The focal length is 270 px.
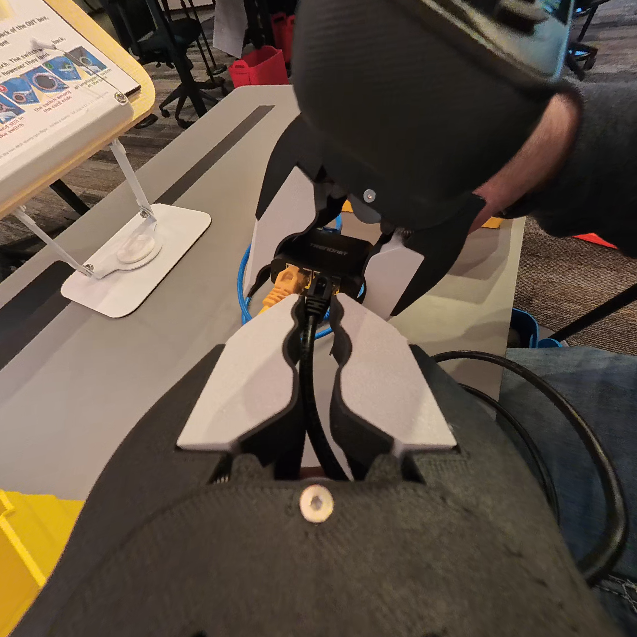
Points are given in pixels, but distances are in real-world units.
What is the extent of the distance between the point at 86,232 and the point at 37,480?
42.7cm

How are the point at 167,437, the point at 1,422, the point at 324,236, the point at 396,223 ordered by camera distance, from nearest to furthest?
the point at 167,437 < the point at 396,223 < the point at 324,236 < the point at 1,422

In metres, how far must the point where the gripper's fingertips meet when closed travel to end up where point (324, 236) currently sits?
0.053

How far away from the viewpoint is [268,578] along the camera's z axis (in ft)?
0.134

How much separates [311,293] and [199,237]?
381 mm

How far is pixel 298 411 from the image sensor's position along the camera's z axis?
0.077 meters

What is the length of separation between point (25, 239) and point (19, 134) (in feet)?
6.185

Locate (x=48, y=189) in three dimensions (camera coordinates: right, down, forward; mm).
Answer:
(-2209, -1055, 2188)

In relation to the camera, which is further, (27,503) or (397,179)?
(27,503)

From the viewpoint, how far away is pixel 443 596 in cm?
3.9

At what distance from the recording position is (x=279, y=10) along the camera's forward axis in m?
2.655

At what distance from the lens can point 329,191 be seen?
0.144 meters

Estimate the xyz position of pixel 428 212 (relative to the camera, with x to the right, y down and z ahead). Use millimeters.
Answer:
(49, -47, 119)

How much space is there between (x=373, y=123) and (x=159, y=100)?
4.062m

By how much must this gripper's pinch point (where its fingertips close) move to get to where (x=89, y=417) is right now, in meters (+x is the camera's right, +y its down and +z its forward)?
(-0.261, 0.123, 0.162)

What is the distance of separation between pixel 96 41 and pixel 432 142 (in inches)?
20.32

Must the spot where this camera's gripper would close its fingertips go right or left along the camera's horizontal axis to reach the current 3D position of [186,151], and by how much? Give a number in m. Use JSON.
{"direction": "left", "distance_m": 0.305}

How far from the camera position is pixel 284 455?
24.4 centimetres

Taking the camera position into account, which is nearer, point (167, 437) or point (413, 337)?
point (167, 437)

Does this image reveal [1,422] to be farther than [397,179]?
Yes

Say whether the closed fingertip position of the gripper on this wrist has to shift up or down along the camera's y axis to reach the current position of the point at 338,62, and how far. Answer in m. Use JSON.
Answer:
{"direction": "up", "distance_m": 0.030}

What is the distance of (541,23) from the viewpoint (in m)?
0.046

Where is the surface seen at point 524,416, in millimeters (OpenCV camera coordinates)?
(212, 101, 275)

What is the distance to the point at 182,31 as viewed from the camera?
2.053 m

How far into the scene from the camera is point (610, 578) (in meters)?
0.191

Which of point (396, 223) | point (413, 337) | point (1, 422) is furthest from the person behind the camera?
point (1, 422)

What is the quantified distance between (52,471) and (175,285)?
24.7 centimetres
